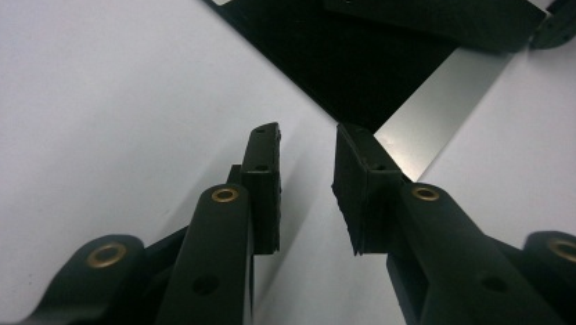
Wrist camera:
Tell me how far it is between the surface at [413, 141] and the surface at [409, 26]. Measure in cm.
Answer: Approximately 8.0 centimetres.
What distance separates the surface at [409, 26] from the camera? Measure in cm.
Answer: Somewhere near 18.3 centimetres.
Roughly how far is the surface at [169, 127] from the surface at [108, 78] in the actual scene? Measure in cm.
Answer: Somewhere around 3.7 centimetres.
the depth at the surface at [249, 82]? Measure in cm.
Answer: I'd say 14.8 centimetres.
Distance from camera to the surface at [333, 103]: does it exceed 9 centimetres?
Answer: Yes
